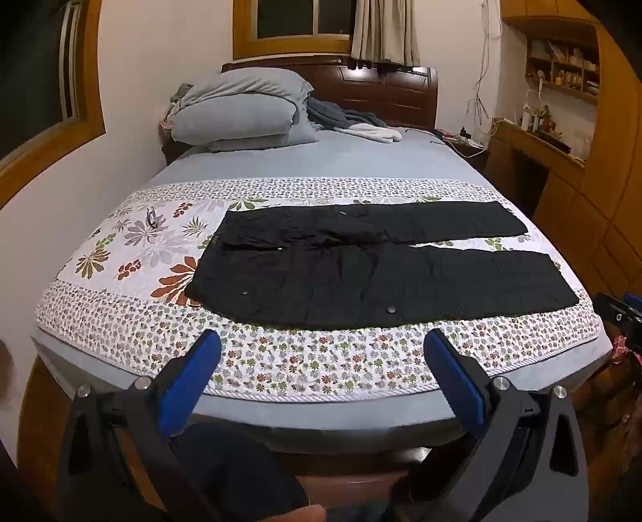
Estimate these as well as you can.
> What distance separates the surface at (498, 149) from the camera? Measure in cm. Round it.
183 cm.
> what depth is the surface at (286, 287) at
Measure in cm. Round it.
48 cm.
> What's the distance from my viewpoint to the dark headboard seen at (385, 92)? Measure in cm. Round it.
167 cm.
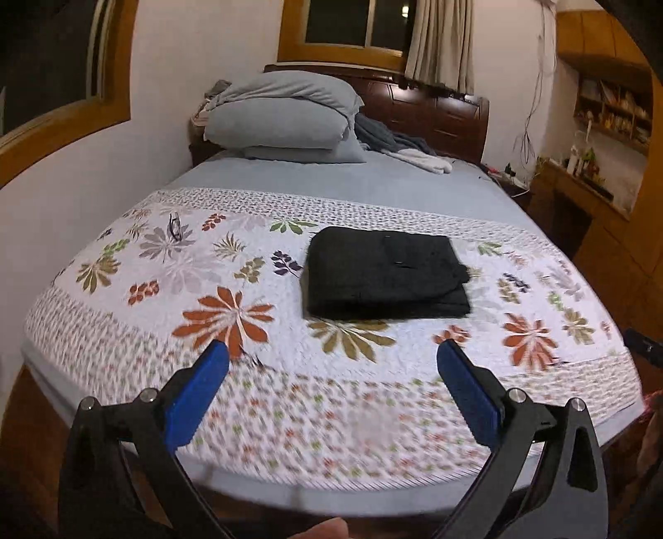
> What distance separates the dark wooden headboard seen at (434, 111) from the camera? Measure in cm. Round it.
157 cm.
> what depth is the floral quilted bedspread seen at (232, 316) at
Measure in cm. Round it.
43 cm.
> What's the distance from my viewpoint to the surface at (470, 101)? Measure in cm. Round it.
148 cm.
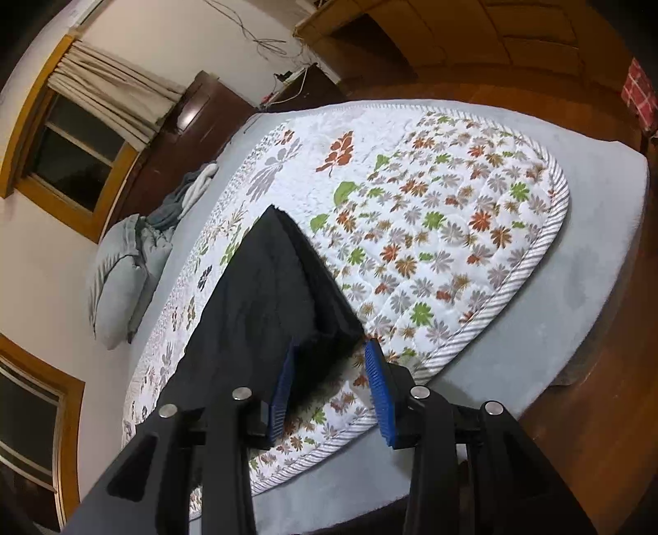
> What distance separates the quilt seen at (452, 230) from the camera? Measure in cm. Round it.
14 cm.
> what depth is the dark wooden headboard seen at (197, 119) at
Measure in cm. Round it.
146 cm.
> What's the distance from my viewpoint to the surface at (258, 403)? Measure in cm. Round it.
8 cm.
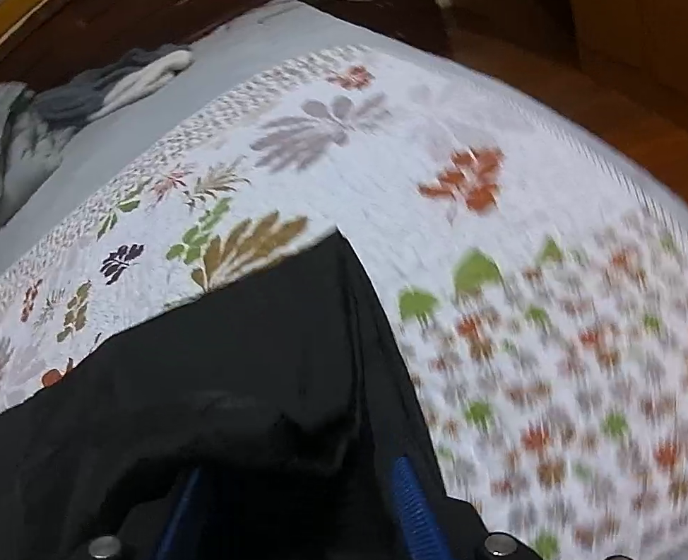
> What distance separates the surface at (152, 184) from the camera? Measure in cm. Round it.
61 cm.
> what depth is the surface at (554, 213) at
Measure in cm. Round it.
26 cm.
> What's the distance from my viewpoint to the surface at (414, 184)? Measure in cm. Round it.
33 cm.
